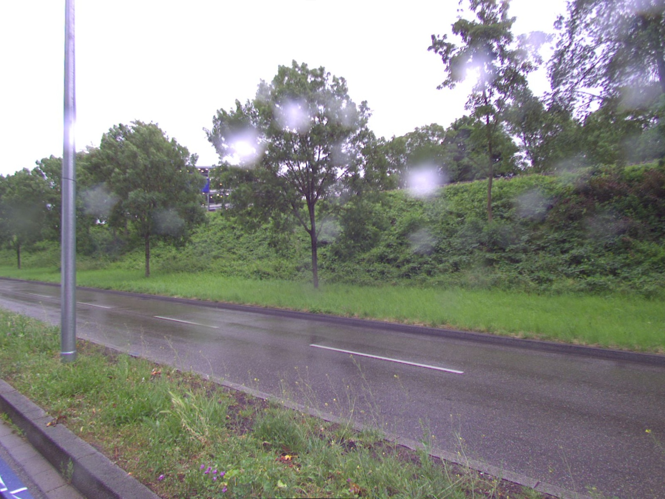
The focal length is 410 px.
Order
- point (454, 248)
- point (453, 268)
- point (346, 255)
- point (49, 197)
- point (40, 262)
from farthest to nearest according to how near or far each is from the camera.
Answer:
1. point (40, 262)
2. point (49, 197)
3. point (454, 248)
4. point (453, 268)
5. point (346, 255)

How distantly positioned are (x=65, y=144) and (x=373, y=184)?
1318 centimetres

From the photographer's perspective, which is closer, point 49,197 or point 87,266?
point 49,197

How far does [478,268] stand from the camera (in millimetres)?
17468

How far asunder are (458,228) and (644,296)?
9.54m

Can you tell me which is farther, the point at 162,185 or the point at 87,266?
the point at 87,266

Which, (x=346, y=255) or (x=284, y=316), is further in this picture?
(x=346, y=255)

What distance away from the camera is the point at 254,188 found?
46.8 feet

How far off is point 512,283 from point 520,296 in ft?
4.62

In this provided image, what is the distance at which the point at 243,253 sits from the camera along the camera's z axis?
2930 centimetres

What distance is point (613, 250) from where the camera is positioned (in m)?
16.2

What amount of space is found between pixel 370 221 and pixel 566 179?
12.6 m

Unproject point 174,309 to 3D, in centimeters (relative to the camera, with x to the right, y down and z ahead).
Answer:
(-672, 247, 1736)

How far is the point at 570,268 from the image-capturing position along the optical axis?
15887 millimetres

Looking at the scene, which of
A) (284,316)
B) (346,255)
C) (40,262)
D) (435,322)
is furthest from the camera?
(40,262)

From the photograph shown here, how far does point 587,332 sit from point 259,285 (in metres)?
14.6

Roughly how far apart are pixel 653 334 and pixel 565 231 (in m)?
10.2

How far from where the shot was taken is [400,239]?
22583mm

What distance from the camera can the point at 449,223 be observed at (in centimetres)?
2213

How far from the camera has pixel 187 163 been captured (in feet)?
87.3

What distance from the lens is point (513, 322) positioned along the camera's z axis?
9.21 metres

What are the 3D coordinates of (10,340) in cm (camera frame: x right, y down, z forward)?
(-470, 129, 584)

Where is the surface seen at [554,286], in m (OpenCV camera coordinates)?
(7.50, 1.22, 14.41)
